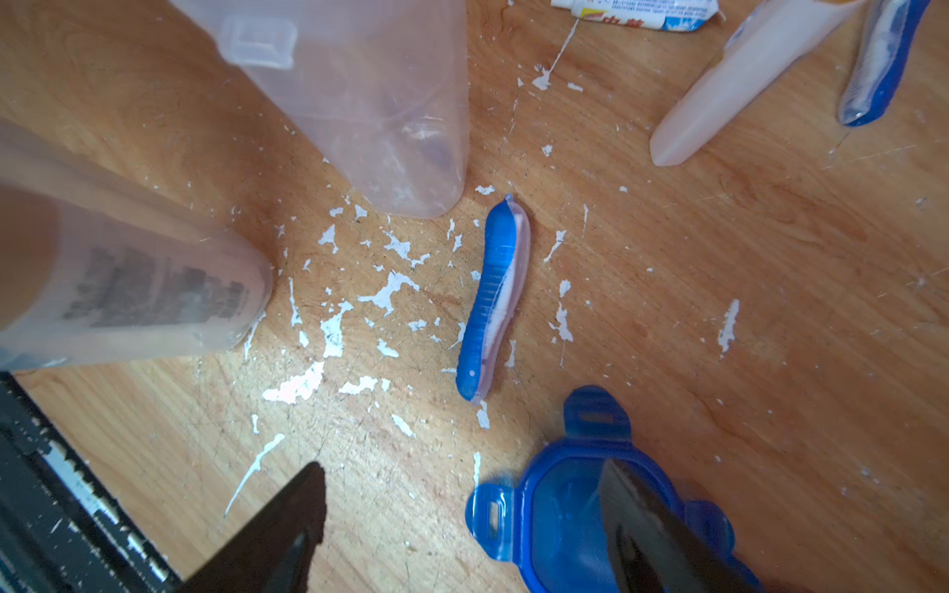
Operator: Right or left: which way to slide the gripper toward the blue toothbrush? Reply in plain English.
Robot: Should be right.
Operator: what's the forward distance to the blue toothbrush from the fingertips along the gripper's pointing direction
Reply in plain English.
Robot: 0.095 metres along the approach axis.
Operator: Where is the blue toothbrush vertically relative to where my hand is pointing, in the wrist camera image? Reply in plain English.
Robot: Shift 0.004 metres up to line up.
